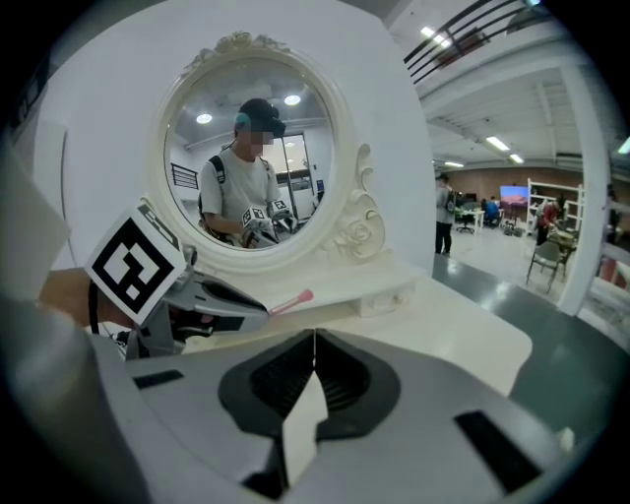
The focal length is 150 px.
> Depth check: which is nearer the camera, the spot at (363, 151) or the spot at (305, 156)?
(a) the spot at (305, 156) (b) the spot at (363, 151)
(b)
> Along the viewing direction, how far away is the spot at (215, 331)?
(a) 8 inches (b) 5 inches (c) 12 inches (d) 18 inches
(b)
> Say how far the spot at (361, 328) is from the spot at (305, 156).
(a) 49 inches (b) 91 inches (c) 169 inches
(c)
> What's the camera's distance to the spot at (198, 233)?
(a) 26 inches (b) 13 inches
(b)
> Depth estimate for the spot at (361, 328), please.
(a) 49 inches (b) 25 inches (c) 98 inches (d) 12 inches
(d)
